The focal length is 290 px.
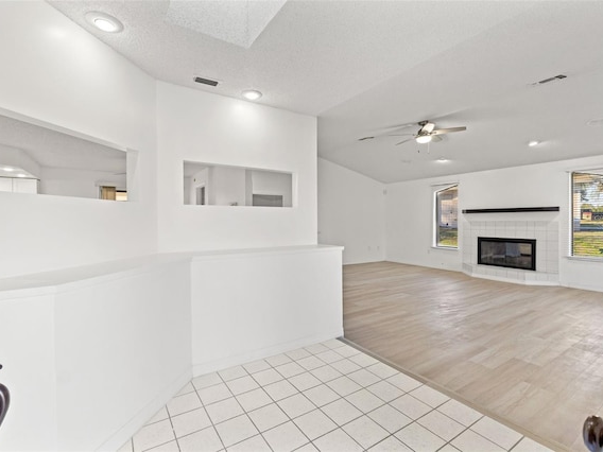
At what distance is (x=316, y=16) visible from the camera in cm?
185

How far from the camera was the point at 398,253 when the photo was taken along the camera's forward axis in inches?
344

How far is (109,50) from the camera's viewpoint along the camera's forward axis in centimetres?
207

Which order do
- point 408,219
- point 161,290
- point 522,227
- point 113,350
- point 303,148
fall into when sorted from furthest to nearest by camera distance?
point 408,219 > point 522,227 > point 303,148 > point 161,290 > point 113,350

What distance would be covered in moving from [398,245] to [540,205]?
356 centimetres

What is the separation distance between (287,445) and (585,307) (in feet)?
16.6

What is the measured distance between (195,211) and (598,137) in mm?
6089

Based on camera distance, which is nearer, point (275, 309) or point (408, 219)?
point (275, 309)

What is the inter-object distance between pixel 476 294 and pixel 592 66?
358cm

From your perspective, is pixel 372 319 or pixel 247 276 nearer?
pixel 247 276

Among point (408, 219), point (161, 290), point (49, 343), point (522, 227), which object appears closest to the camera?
point (49, 343)

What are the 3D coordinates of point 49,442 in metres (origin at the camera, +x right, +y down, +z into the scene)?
(-1.17, 1.00, 1.30)

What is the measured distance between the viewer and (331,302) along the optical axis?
3.20 meters

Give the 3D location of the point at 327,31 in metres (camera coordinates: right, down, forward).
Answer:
(0.18, -1.35, 1.99)

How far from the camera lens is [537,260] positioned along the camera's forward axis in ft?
19.6

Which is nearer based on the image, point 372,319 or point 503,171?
point 372,319

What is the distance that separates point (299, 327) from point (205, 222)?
144cm

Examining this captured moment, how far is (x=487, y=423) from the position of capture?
6.11 ft

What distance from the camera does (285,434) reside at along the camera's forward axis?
175 centimetres

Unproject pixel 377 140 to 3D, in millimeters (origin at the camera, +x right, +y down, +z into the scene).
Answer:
(1475, -1673, 5647)

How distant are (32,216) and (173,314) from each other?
107 cm

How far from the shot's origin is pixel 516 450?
1650 millimetres

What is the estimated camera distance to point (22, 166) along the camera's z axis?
7.76 feet
